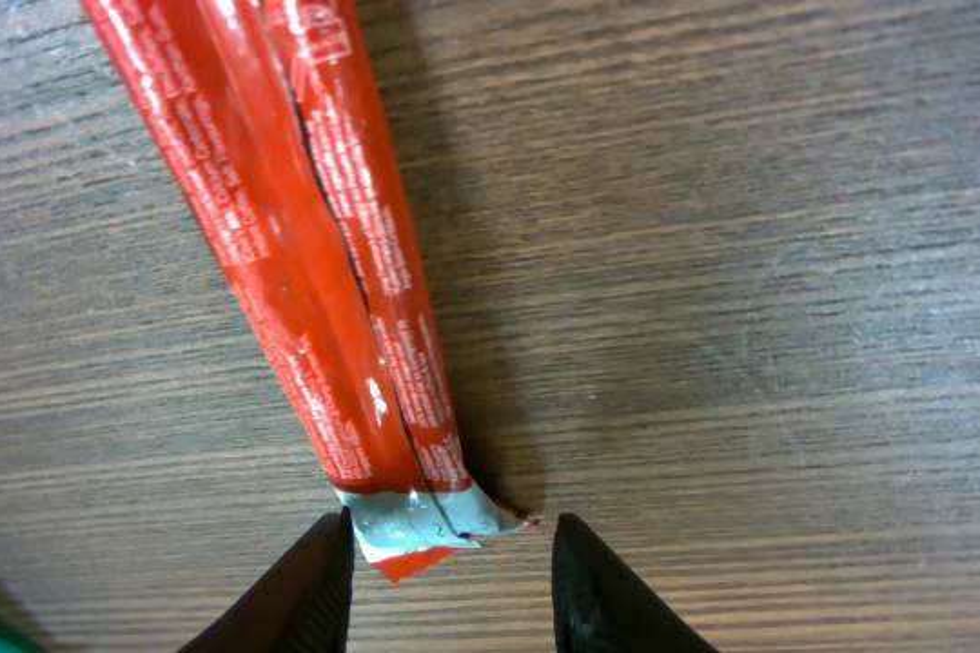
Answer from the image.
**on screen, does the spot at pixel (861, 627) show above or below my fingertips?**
below

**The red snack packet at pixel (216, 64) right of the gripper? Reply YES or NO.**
NO

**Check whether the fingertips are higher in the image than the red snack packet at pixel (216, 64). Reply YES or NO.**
NO

